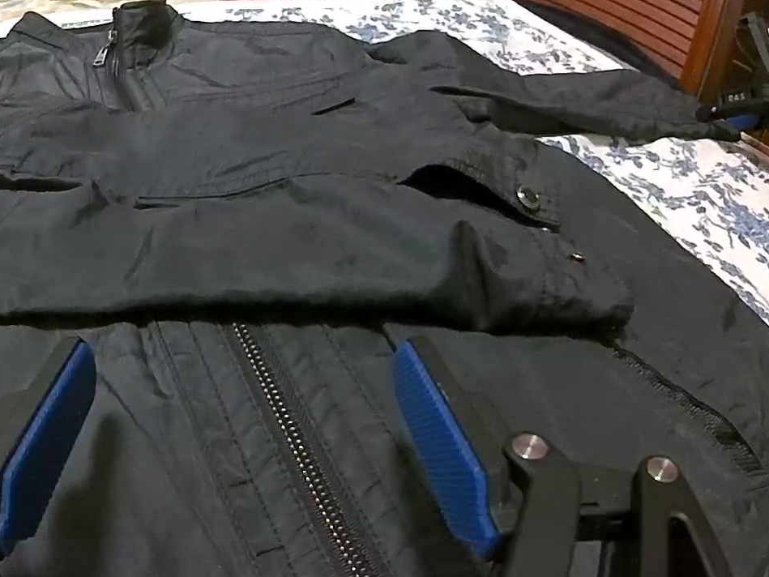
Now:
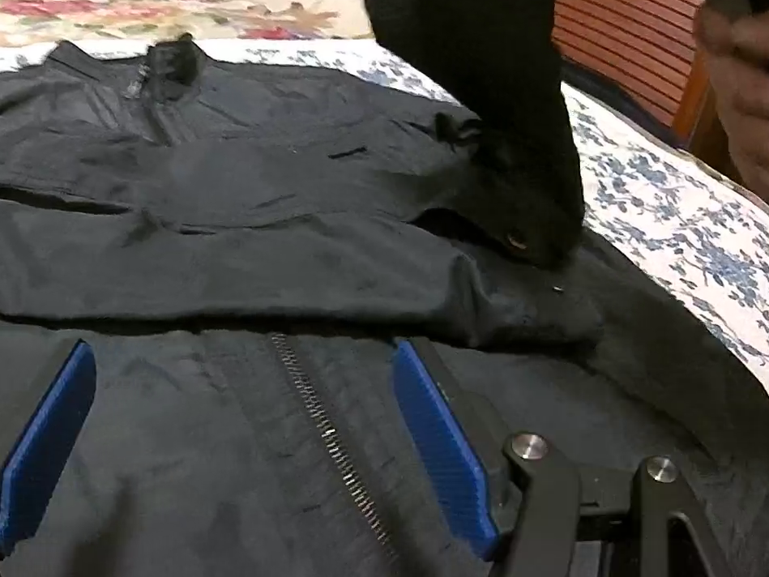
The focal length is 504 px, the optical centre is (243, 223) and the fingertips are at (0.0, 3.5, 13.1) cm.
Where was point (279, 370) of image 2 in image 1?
[240, 370]
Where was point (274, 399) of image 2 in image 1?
[234, 403]
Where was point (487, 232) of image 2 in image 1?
[492, 191]
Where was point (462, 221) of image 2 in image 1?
[463, 179]
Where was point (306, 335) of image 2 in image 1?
[275, 324]
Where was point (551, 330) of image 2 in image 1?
[572, 307]
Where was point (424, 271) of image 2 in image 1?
[419, 243]
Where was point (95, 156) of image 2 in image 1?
[49, 128]
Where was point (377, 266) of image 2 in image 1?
[362, 238]
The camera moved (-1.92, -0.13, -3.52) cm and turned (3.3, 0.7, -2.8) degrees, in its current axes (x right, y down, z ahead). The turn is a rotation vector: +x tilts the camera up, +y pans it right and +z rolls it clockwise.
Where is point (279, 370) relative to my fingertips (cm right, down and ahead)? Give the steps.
Match in image 1: (240, 370)
Lens distortion: small
With the camera's turn undone = (240, 370) rotated by (-3.3, -0.7, 2.8) degrees = (226, 402)
Shift in x = 226 − 279 = -53 px
Pixels from centre = 226 − 243 = -17 px
Depth = (focal length × move right − pixels from centre × move ahead) ÷ shift = (504 × (-1.92) − (-17) × (-3.52)) ÷ (-53) = (-967.68 − 59.84) ÷ (-53) = -1027.52 ÷ (-53) = 19.4 cm
Right of the camera ≈ 1.4 cm
Down from the camera ≈ 5.9 cm
Offset = (right, down, depth) − fingertips = (1.4, 5.9, 19.4) − (0.0, 3.5, 13.1) = (1.4, 2.4, 6.3) cm
If I closed now, would that point be between the fingertips? no
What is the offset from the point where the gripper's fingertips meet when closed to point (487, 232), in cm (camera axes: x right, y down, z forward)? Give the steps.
Match in image 1: (492, 191)
Lens distortion: too large to triangulate
Depth ≈ 27.3 cm
Right of the camera ≈ 14.4 cm
Down from the camera ≈ 0.5 cm
Offset = (right, down, depth) − fingertips = (14.4, 0.5, 27.3) − (0.0, 3.5, 13.1) = (14.4, -3.0, 14.2) cm
If I closed now, would that point be between the fingertips? no
